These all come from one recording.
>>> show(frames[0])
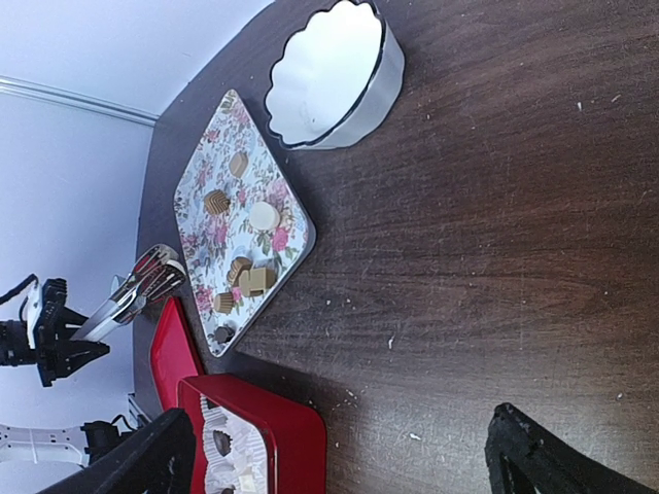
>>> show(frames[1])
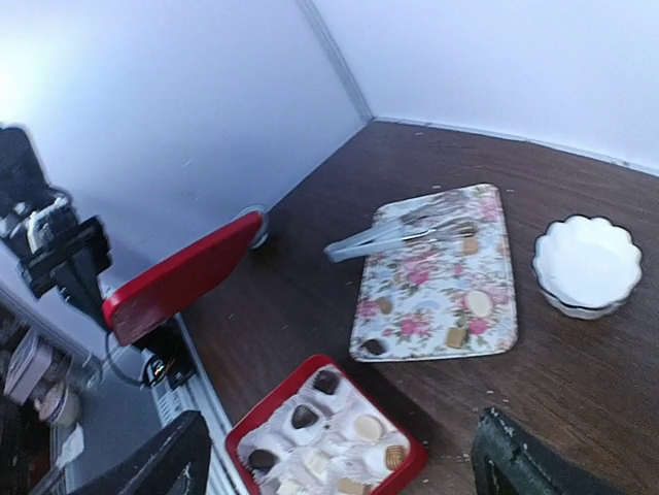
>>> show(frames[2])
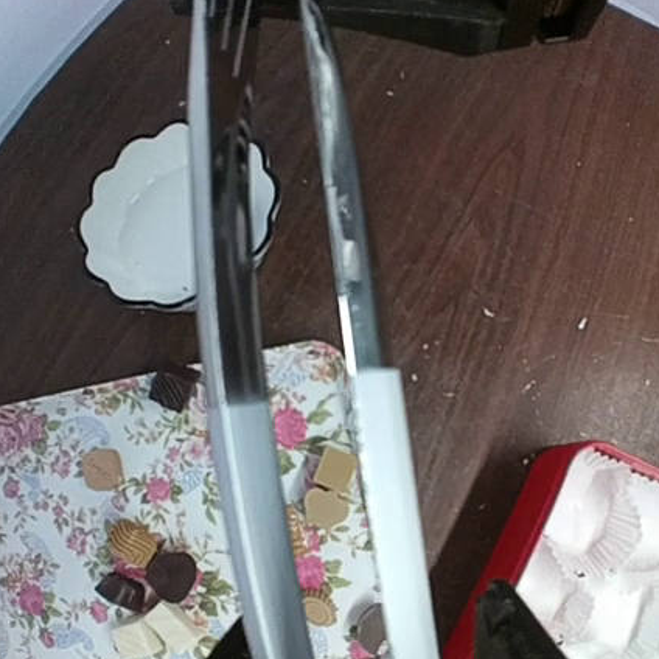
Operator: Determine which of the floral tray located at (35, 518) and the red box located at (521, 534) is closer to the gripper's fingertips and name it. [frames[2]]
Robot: red box
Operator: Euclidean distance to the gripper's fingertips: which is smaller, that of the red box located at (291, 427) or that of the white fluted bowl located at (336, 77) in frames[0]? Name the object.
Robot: red box
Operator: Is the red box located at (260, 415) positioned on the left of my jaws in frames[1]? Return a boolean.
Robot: True
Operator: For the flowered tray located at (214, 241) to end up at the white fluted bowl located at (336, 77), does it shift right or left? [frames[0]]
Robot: right
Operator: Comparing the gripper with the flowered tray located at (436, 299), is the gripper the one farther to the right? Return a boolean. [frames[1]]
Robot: False
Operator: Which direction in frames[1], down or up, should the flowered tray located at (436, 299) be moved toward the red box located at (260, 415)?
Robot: down
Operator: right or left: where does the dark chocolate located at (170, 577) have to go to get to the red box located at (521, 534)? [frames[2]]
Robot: right
